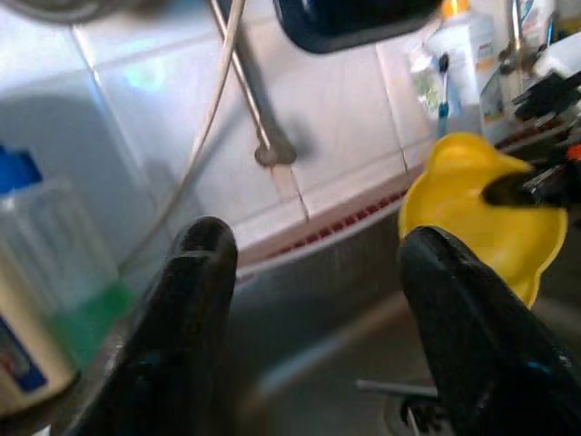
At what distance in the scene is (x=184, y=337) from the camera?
0.196ft

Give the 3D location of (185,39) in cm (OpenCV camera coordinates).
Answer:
(-13.1, -21.8, 44.4)

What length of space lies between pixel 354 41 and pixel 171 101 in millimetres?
269

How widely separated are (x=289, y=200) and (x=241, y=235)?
0.084 metres

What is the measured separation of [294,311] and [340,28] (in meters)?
0.372

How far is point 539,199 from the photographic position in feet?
0.791

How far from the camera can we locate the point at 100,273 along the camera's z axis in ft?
0.921

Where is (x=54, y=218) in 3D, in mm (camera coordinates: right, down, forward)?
(-169, 0, 258)

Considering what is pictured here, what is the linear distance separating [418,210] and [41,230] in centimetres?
27.7

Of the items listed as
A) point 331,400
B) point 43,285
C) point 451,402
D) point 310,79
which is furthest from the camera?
point 310,79

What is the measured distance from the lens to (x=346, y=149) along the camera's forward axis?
0.548m

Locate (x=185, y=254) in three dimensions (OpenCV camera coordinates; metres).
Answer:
(-0.022, 0.008, 0.077)

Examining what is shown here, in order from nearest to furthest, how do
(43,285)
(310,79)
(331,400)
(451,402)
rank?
(451,402) → (43,285) → (331,400) → (310,79)

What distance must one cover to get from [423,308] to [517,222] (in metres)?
0.225

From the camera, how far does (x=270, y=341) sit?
444 mm

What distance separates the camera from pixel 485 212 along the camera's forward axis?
0.281 metres

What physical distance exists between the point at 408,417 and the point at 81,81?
1.654ft

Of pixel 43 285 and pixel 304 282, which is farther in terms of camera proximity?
pixel 304 282

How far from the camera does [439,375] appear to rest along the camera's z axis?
77mm

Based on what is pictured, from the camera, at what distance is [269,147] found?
0.444 metres

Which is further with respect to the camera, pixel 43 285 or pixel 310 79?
pixel 310 79

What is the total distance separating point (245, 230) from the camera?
1.655 ft

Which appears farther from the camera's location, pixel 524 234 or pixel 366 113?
pixel 366 113
